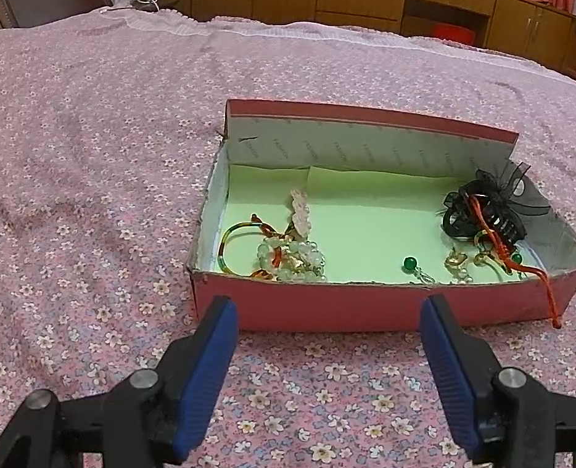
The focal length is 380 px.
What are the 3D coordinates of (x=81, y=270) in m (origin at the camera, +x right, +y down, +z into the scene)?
(-0.146, 0.027, 0.240)

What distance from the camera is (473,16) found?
1851mm

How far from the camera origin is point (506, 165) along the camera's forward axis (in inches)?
12.43

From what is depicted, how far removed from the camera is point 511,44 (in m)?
1.79

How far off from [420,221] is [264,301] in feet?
0.57

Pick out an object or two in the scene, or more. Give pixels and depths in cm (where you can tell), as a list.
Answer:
- bed (53,163): 32.8 cm
- small green bead pendant (411,262): 26.7 cm
- mesh bow (494,203)
- shallow pink cardboard box (386,307): 20.3 cm

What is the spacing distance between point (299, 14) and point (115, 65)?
165.7 cm

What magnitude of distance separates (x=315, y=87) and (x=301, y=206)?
10.55 inches

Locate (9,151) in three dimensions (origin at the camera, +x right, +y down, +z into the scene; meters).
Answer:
(-0.331, -0.090, 0.351)

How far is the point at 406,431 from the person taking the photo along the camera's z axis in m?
0.17

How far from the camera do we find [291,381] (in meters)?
0.20

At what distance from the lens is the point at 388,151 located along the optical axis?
0.32m

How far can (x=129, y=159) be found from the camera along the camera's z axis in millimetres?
366

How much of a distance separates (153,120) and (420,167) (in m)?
0.29

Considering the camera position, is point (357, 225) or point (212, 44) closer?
point (357, 225)

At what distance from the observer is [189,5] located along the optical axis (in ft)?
5.90

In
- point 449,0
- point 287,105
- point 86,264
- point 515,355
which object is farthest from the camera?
point 449,0

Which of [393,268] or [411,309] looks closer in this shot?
[411,309]
